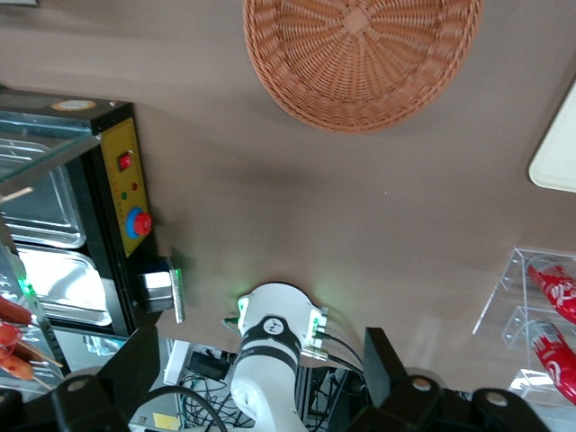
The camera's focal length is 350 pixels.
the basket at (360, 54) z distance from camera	502 mm
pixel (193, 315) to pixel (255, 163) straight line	449 mm
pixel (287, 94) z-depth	510 mm
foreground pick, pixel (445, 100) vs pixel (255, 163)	pixel (445, 100)
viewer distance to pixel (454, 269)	681 mm
